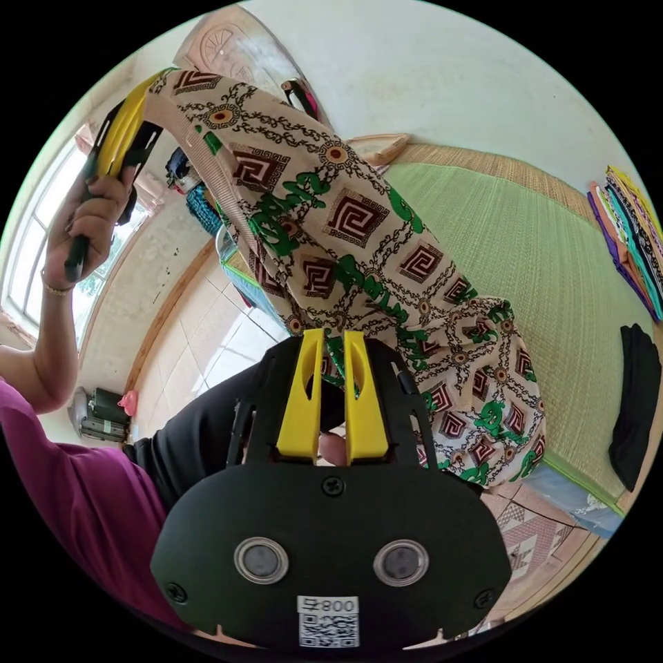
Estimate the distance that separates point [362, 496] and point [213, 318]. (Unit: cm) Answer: About 234.0 cm.
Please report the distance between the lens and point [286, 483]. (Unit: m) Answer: About 0.044 m.
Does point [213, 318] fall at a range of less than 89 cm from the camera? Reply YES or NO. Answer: NO.
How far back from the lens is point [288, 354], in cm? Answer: About 9.5 cm.
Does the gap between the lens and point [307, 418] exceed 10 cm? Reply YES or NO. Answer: NO.
